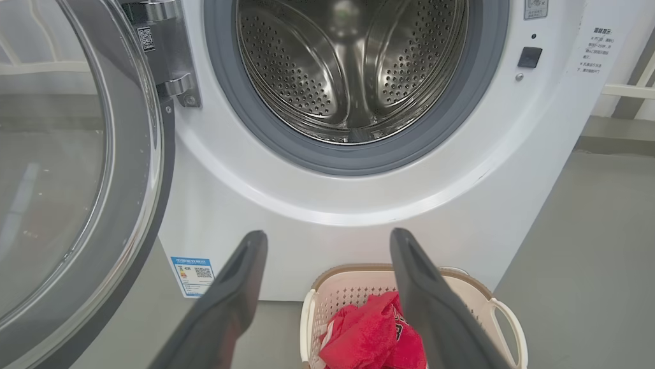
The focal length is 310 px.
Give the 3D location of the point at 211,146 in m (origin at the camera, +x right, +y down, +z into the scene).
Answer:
(-0.164, -0.054, 0.448)

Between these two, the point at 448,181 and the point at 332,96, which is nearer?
the point at 448,181

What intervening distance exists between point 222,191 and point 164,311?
0.351 metres

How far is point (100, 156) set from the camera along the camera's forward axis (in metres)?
0.280

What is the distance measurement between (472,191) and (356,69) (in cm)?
43.4

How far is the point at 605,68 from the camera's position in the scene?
14.13 inches

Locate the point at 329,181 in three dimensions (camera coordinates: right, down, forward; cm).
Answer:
(0.5, -0.5, 47.6)

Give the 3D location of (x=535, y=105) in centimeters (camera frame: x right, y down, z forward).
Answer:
(26.7, -10.2, 39.5)

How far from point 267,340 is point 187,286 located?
7.70 inches

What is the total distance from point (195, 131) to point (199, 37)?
0.122 meters

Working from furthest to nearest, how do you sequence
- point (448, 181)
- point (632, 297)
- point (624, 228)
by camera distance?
point (624, 228) → point (632, 297) → point (448, 181)

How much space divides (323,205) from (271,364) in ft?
1.023

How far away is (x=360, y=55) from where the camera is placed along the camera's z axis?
0.734 meters

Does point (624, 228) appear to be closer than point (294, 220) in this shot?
No

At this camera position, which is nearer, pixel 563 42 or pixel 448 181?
pixel 563 42

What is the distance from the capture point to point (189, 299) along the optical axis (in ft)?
2.105

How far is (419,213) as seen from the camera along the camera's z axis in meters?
0.479

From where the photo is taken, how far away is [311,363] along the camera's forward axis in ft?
1.332

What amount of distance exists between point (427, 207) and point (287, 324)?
36.4cm

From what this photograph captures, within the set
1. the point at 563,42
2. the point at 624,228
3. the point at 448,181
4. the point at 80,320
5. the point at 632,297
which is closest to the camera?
the point at 80,320

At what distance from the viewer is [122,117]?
0.262m

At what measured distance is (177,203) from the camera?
48.3 cm

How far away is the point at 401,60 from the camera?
28.99 inches
